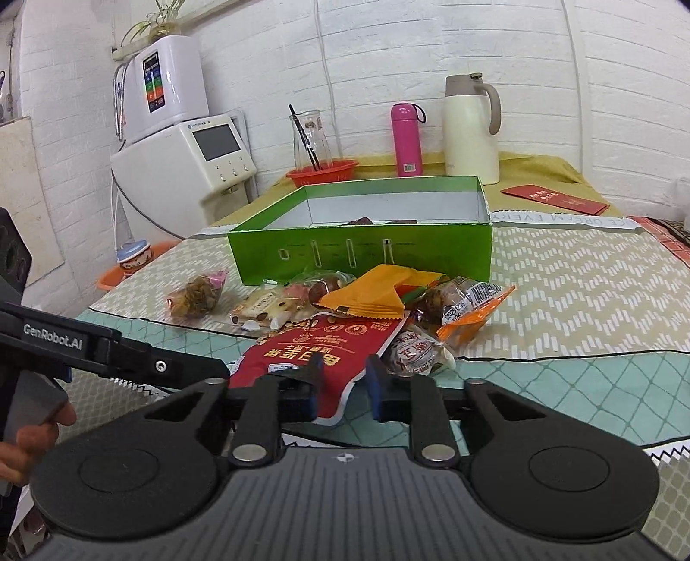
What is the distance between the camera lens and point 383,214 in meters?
0.492

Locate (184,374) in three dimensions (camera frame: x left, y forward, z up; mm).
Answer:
(76, 134, -44)

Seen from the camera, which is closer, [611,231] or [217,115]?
[611,231]

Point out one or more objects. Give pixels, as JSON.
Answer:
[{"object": "red nut pouch", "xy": [346, 347]}]

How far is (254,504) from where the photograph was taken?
42 millimetres

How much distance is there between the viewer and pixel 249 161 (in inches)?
35.50

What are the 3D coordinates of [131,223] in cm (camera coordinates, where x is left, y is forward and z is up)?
(74.2, 92.1, 20.1)

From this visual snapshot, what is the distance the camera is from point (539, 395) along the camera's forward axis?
17.0 centimetres

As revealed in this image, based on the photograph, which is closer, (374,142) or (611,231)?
(611,231)

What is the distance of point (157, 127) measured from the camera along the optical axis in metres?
0.735

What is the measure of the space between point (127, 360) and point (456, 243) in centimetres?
25.3

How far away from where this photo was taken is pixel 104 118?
0.814 metres

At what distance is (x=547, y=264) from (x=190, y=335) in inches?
15.41

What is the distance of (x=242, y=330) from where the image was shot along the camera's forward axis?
29.3 cm

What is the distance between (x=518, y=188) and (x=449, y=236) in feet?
1.483

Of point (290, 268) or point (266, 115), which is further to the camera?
point (266, 115)

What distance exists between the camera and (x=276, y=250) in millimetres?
333

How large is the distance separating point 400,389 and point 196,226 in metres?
0.886
